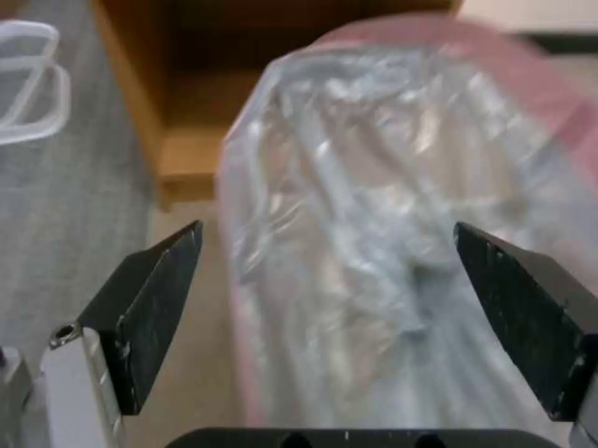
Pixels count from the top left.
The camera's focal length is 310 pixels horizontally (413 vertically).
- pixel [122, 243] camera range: 0.48 m
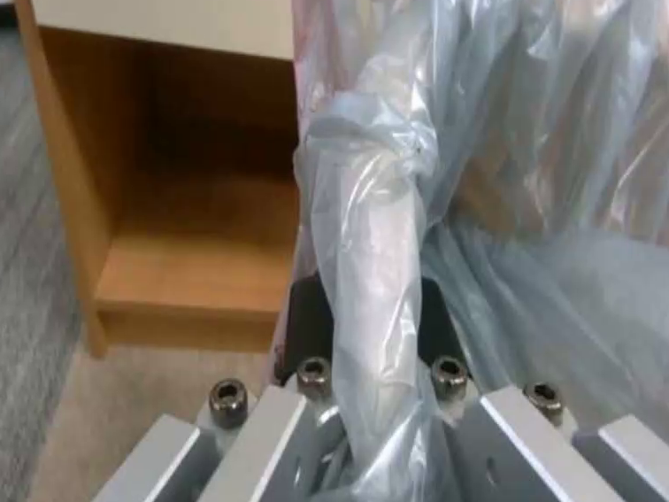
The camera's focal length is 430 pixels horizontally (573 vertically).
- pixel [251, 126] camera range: 0.66 m
